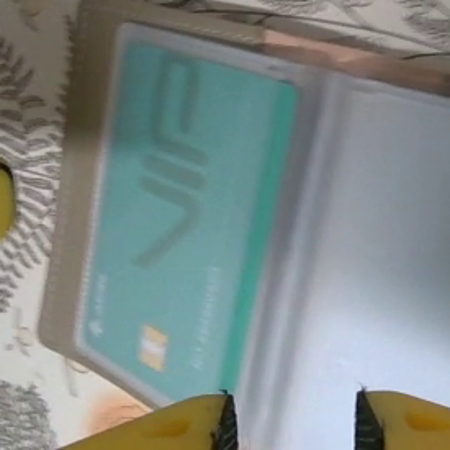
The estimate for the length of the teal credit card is 88 mm.
